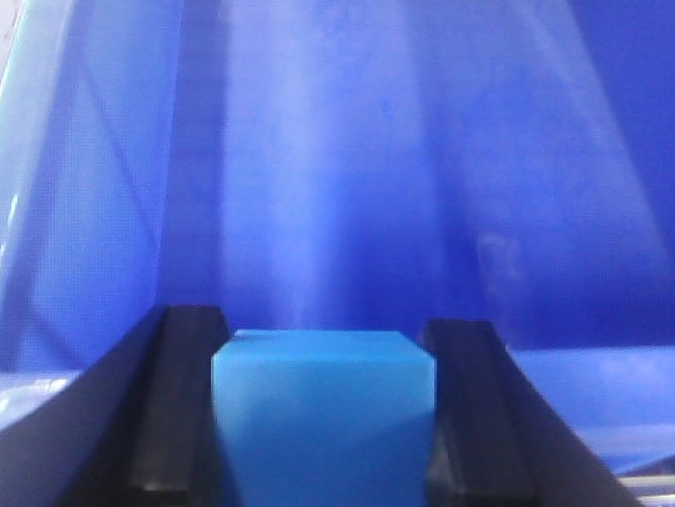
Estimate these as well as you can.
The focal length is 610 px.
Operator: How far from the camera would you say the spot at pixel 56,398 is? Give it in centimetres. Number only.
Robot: 8.3
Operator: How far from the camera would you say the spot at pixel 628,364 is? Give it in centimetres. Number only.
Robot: 17.0
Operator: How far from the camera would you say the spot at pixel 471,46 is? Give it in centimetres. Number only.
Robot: 47.0
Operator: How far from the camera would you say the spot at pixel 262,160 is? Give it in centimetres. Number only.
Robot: 39.6
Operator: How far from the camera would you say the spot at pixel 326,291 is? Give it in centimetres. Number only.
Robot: 35.4
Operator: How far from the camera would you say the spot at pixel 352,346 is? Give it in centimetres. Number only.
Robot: 10.2
